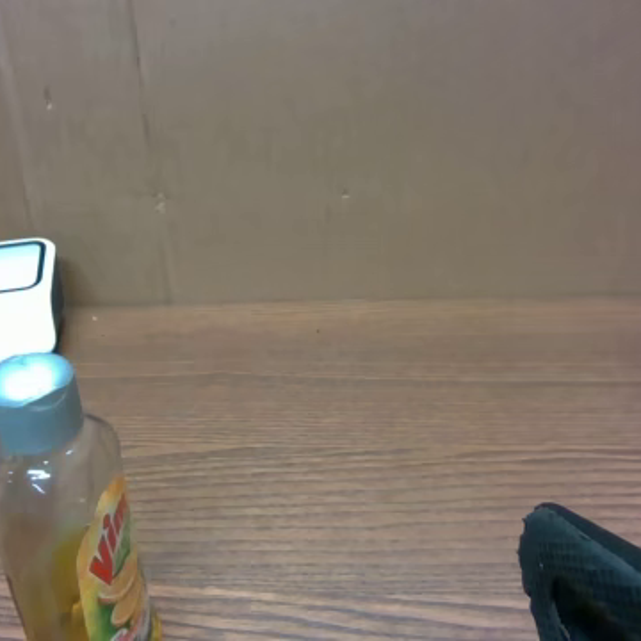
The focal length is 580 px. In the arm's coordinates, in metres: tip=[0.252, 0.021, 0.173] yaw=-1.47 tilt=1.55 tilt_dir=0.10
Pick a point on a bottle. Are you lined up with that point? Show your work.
Bottle: pixel (59, 515)
Where the gripper would land if lowered vertically: below the picture
Offset right in the picture ≈ -0.071 m
Offset up in the picture ≈ 0.081 m
Picture right, in the arm's axes = (cos(yaw), sin(yaw)) = (cos(-1.47), sin(-1.47)) = (0.101, -0.995)
Picture up, in the arm's axes = (-sin(yaw), cos(yaw)) = (0.995, 0.101)
Move = offset right * picture right + offset up * picture up = -0.071 * (0.101, -0.995) + 0.081 * (0.995, 0.101) = (0.073, 0.079) m
Target = tip + move = (0.252, 0.021) + (0.073, 0.079) = (0.325, 0.100) m
Length of the move = sqrt(0.073^2 + 0.079^2) = 0.108 m
Lined up (within 0.02 m)? 0.108 >= 0.02, so no
